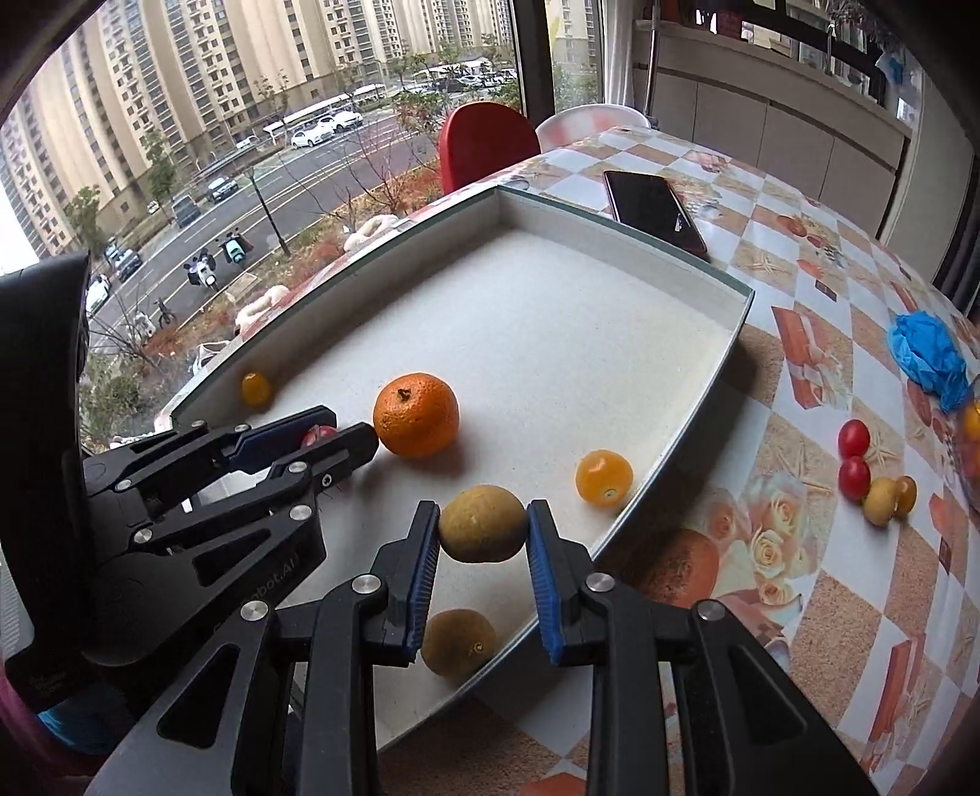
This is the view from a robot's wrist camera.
[request] If image x increased to the left instead, would the x of the orange at (416, 410) minus the x of the orange-yellow tomato at (604, 476) be positive or negative?
A) negative
B) positive
[reply] B
[request] If each object's y is its pixel distance from the top edge of the image, which is nearer zero, the orange at (416, 410) or the brownish fruit at (460, 639)?
A) the orange
B) the brownish fruit
[reply] A
[request] In a photo editor, should I drag the orange at (416, 410) left or right to bring it horizontally closer to the orange-yellow tomato at (604, 476)?
A) right
B) left
[reply] A
